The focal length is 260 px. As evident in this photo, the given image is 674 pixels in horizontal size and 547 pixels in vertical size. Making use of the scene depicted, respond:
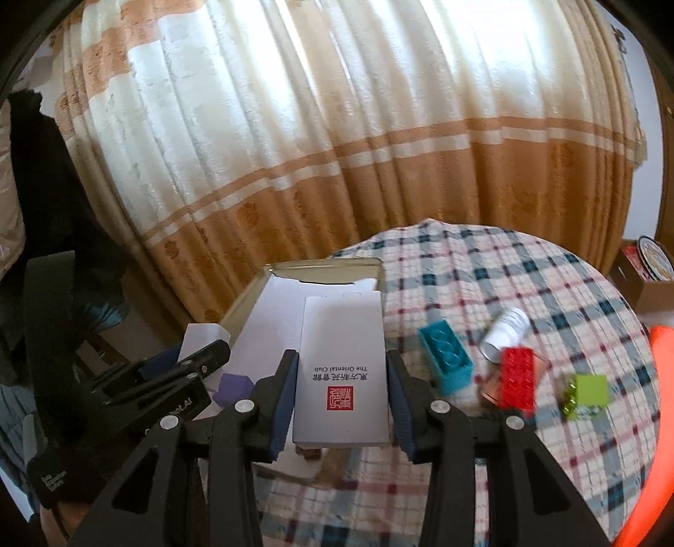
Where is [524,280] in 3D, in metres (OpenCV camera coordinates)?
(0.251, -0.013, 0.288)

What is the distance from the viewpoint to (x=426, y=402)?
7.9 centimetres

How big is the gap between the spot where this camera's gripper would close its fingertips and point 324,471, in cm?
9.8

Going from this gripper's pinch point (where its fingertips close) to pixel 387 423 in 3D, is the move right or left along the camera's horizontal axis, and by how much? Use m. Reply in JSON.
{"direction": "right", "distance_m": 0.018}

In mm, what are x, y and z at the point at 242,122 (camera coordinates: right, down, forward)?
(-272, -471, 579)

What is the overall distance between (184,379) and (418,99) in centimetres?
61.9

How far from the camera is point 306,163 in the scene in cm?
62.5

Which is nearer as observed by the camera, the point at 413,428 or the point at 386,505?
the point at 413,428

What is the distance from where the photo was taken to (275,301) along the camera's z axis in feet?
1.277

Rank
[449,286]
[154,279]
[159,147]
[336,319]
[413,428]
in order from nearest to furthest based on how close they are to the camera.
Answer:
[413,428], [336,319], [449,286], [159,147], [154,279]

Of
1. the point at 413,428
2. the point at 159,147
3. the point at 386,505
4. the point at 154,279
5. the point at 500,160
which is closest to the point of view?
the point at 413,428

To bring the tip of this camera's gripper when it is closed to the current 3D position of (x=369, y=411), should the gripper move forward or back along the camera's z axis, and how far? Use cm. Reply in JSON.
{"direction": "back", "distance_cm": 3.1}

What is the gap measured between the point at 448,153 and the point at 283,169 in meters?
0.396

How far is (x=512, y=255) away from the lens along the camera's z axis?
0.327m

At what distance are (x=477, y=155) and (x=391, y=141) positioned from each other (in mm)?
214

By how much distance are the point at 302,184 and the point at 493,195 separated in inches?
19.61

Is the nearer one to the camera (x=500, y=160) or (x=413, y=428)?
(x=413, y=428)

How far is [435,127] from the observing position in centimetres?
45.8

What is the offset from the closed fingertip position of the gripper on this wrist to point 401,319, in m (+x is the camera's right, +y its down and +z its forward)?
(0.076, 0.001, 0.187)

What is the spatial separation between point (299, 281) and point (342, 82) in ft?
1.512

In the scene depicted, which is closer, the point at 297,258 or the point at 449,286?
the point at 449,286

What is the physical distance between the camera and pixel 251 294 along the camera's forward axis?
38.1 cm

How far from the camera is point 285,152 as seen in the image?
590 mm

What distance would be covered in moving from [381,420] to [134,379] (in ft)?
0.602

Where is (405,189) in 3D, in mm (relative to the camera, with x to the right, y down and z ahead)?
(157, -240, 568)

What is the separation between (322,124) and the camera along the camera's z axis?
51.2 cm

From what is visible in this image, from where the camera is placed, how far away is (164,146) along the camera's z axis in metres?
0.571
